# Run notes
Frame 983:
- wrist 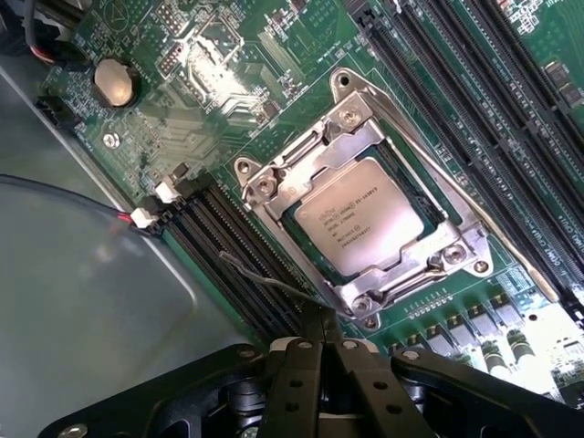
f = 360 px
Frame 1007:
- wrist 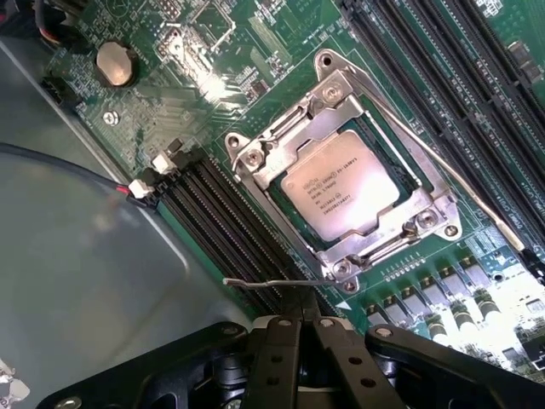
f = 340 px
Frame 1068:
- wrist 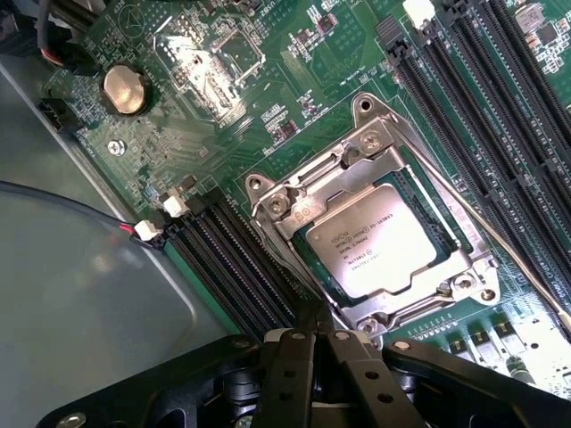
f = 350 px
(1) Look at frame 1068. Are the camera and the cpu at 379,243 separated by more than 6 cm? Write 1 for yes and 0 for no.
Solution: 1
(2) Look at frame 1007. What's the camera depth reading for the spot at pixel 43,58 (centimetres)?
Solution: Estimated at 18.0 cm.
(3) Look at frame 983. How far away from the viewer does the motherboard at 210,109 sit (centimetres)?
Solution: I'd say 15.9 cm.
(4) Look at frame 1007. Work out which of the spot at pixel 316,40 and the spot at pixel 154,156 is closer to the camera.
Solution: The spot at pixel 316,40 is closest.
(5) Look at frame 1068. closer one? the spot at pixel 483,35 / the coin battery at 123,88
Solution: Closer: the spot at pixel 483,35
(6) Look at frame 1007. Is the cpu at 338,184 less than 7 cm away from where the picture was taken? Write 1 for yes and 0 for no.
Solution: 0
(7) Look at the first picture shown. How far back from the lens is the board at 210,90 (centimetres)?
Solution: Somewhere near 15.6 cm.
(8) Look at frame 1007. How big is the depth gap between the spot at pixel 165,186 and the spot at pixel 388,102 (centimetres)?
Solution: The spot at pixel 165,186 is 2.9 cm farther back.
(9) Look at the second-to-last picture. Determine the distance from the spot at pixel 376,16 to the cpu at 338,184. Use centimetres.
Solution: I get 6.9 cm.
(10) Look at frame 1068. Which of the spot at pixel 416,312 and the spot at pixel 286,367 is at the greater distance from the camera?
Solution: The spot at pixel 416,312, it's more distant.
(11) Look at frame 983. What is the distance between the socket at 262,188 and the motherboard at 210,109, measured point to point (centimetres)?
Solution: I get 4.2 cm.
